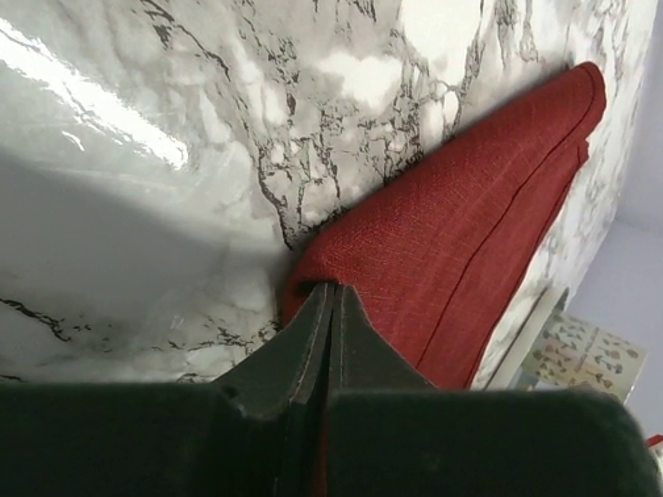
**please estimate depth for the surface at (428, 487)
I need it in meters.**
0.03 meters

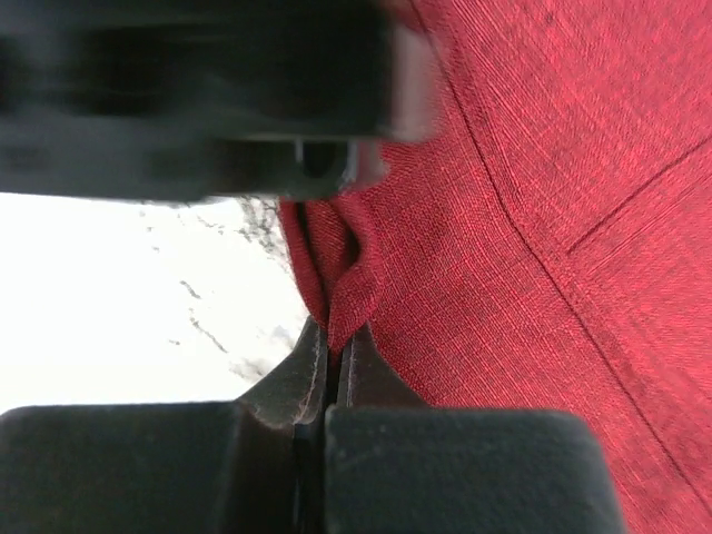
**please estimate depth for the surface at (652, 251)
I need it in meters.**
0.14 meters

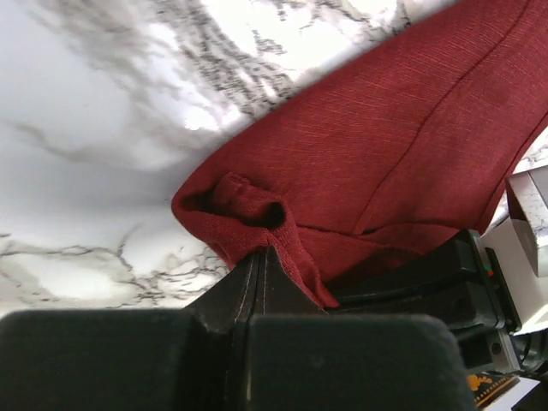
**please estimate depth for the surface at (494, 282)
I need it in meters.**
0.19 meters

